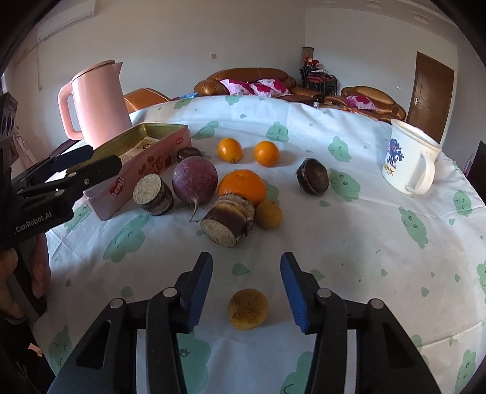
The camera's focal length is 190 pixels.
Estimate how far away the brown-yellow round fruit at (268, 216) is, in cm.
17.6
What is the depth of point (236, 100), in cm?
36.5
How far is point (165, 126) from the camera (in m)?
0.306
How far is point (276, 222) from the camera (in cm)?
16.5
